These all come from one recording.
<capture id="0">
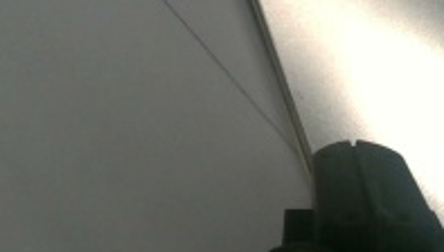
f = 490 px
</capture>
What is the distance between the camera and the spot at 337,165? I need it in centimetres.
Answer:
~9.1 centimeters.
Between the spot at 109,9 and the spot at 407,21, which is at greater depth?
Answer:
The spot at 109,9.
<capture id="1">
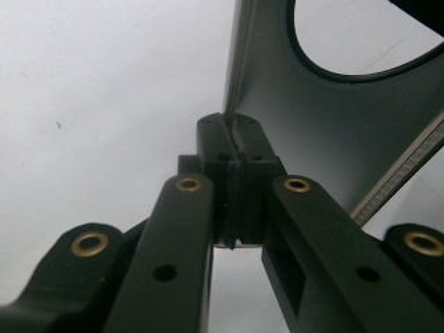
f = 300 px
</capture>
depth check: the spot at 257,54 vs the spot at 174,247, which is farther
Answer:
The spot at 257,54.
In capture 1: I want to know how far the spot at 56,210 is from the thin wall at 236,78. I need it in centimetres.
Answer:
~16.0 centimeters.
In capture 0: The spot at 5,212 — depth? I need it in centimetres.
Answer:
~15.0 centimeters.
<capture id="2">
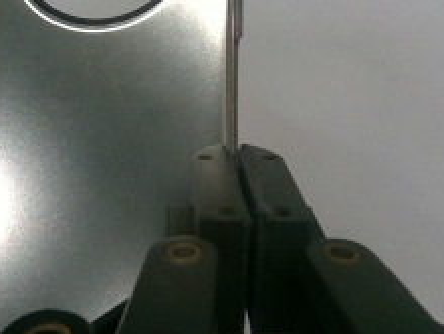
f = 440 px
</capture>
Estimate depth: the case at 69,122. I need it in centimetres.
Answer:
~9.9 centimeters.
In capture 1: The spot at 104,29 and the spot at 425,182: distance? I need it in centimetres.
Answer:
~33.9 centimeters.
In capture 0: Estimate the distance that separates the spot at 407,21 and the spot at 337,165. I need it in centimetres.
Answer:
~5.7 centimeters.
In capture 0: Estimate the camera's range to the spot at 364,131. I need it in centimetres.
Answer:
~12.2 centimeters.
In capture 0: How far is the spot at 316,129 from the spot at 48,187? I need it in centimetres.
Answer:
~7.8 centimeters.
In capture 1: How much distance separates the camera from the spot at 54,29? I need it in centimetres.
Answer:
~27.2 centimeters.
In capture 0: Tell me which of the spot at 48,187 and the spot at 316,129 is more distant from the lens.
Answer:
The spot at 48,187.
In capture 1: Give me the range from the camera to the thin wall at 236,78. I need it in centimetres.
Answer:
~10.4 centimeters.
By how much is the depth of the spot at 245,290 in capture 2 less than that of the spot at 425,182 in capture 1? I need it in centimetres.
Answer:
21.6 centimeters.
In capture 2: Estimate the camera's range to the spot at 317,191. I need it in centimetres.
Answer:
~21.3 centimeters.
